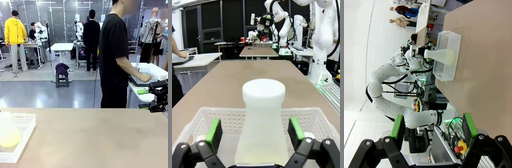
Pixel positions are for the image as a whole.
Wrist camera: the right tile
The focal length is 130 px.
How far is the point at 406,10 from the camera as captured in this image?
3.180 metres

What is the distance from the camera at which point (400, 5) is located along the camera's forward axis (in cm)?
335.7

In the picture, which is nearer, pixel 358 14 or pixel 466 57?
pixel 466 57

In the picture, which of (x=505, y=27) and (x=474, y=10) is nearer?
(x=505, y=27)

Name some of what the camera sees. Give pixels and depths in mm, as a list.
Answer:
- flask (441, 54): 759 mm

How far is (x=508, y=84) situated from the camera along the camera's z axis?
0.346 metres

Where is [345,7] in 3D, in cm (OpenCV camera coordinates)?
(-263.3, -247.4, 292.2)

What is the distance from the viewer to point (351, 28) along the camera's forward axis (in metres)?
3.221

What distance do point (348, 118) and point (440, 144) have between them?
10.151 feet

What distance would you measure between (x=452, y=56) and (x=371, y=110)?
11.915ft

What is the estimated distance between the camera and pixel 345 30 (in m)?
3.174

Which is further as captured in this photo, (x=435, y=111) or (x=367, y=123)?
(x=367, y=123)

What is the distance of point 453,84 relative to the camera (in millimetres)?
732

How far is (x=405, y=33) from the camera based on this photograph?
3.747m

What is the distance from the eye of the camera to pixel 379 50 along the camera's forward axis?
3.690 m

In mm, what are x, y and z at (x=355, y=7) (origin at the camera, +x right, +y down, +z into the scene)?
(-2285, -2434, 3029)

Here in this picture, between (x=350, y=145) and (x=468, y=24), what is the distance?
3.000m

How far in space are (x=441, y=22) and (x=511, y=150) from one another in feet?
11.720
